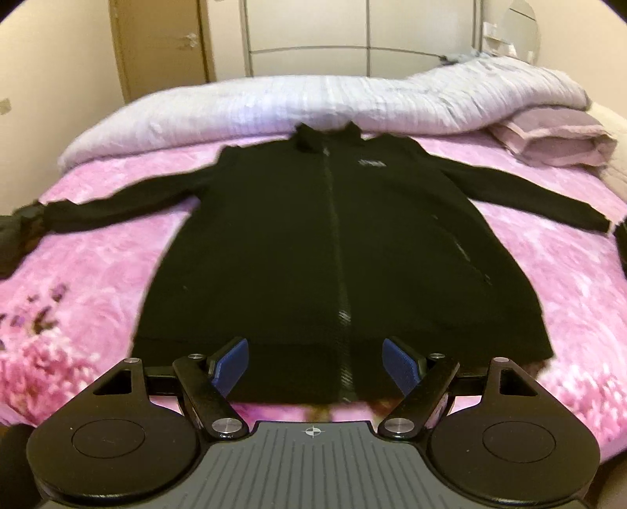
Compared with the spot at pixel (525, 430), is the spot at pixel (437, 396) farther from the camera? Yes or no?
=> yes
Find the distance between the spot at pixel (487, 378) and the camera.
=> 7.5 cm
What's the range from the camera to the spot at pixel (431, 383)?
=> 7.7 cm
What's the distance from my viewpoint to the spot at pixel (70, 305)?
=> 27.8 cm
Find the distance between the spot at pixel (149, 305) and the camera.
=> 28.6 cm
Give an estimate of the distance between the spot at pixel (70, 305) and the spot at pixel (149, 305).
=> 13.5 cm
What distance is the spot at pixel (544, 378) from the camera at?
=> 24.3 cm
